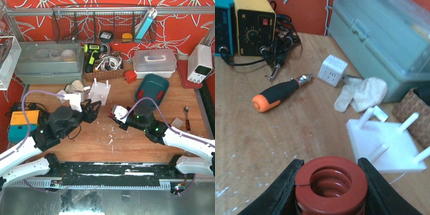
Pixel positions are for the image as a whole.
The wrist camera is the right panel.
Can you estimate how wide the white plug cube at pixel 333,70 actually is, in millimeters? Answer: 60 millimeters
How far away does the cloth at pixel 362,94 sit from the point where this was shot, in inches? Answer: 17.3 inches
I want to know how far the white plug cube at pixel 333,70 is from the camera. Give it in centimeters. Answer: 44.0 centimeters
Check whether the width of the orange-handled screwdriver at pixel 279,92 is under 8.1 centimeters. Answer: yes
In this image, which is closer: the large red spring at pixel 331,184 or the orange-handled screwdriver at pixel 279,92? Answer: the large red spring
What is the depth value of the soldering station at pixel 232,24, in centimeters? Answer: 38.2 centimeters
